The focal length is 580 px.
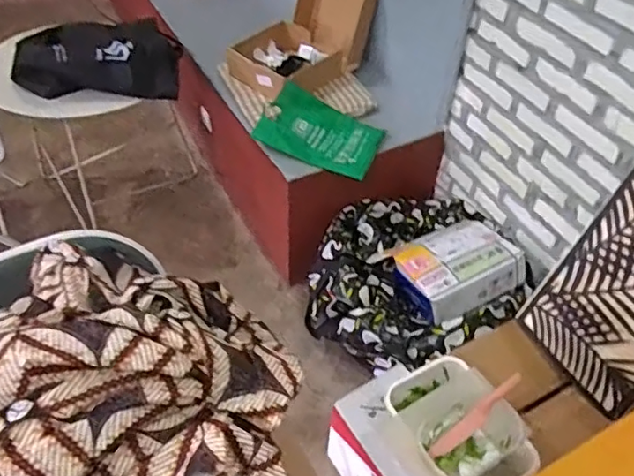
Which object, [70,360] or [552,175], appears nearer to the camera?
[70,360]

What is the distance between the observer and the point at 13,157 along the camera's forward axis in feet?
7.805

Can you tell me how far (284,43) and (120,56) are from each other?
0.591 m

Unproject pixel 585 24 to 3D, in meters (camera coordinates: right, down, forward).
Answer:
(0.608, -0.484, 1.293)

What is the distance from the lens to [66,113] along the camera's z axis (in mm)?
1890

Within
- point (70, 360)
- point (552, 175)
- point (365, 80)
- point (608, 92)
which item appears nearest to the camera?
point (70, 360)

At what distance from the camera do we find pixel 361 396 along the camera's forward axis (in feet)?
4.582

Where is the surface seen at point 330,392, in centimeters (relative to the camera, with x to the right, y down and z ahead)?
(4.2, 47.1, 177.7)

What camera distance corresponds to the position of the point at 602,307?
4.149 feet

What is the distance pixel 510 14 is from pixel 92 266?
1.216 m

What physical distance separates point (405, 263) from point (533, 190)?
0.412 m

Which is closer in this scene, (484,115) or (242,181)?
(484,115)

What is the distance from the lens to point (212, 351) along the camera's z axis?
2.102 ft

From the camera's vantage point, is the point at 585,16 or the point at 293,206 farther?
the point at 293,206

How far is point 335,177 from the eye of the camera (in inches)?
70.17

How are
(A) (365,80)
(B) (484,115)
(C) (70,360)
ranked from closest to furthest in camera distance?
(C) (70,360), (B) (484,115), (A) (365,80)

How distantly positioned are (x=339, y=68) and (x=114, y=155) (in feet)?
3.562

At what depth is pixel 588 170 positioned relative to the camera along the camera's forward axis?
4.577ft

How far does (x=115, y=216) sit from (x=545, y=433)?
1.625 meters

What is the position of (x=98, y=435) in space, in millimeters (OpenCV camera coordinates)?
(-209, 190, 573)

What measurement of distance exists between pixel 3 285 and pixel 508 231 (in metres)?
1.337

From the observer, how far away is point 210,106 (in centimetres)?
230.5

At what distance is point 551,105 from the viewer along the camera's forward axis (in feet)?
4.765
